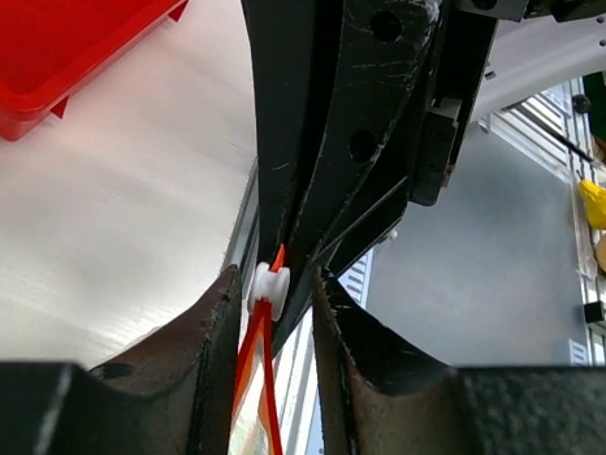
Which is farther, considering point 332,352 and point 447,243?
point 447,243

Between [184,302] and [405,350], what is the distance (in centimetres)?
35.2

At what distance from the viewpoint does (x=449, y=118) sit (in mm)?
162

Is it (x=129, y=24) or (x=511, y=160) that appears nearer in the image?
(x=129, y=24)

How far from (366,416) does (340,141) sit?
95 mm

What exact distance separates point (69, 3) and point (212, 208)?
23.4 centimetres

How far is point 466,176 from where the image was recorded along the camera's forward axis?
70.4 centimetres

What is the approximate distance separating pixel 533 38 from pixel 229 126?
28.4cm

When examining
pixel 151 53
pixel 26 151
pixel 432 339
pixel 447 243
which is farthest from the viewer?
pixel 447 243

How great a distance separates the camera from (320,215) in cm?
15.5

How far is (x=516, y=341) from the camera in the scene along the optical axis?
63.5 centimetres

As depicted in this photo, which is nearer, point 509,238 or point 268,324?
point 268,324

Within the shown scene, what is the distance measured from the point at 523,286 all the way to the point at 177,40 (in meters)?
0.53

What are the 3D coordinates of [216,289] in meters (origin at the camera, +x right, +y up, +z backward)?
(-0.022, -0.015, -0.126)

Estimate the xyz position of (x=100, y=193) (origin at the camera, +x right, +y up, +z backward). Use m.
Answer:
(-0.167, 0.028, -0.412)

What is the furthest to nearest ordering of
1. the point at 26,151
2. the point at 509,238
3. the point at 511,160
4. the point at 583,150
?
the point at 583,150
the point at 511,160
the point at 509,238
the point at 26,151

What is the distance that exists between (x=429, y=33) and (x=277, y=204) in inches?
2.61

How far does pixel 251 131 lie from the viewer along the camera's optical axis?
0.53 metres

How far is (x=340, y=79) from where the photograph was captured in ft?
0.44

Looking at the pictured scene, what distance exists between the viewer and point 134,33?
40.1cm

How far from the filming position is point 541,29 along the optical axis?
1.347 feet

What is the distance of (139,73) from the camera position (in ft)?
1.56

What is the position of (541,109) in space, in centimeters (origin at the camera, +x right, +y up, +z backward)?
(42.1, 20.8, -90.6)
